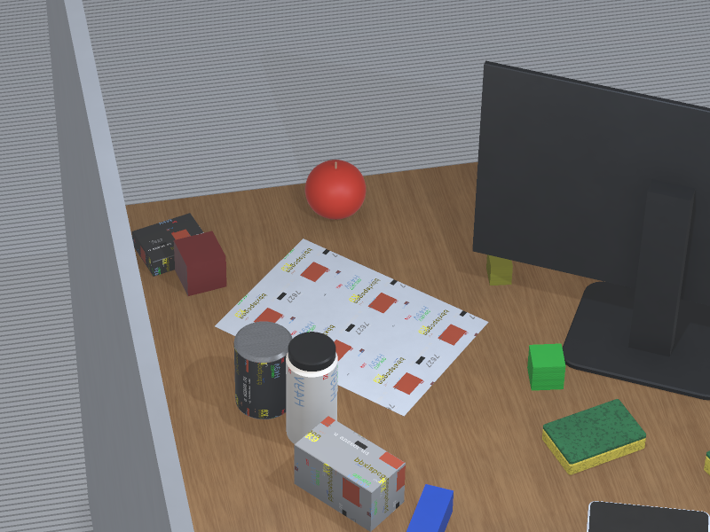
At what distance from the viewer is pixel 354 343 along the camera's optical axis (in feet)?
10.90

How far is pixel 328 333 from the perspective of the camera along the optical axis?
3336mm

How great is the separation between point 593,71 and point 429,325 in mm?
1504

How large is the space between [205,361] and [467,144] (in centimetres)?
138.8

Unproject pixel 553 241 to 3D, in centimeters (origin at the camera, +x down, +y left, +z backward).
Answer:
(-3.2, -25.7, -326.9)

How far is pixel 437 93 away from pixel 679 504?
170.1cm

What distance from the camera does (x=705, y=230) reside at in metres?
3.18

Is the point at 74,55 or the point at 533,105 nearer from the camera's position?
the point at 74,55

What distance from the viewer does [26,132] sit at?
15.053 ft

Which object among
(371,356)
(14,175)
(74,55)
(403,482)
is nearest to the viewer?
(74,55)

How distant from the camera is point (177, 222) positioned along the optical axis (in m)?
3.45

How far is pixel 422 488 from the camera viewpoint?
3135mm

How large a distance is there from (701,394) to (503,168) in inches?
15.26

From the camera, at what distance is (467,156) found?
179.36 inches

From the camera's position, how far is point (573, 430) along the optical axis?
125.05 inches

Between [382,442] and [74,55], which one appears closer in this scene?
[74,55]

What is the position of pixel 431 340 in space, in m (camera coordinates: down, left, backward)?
(0.098, -0.101, -3.330)
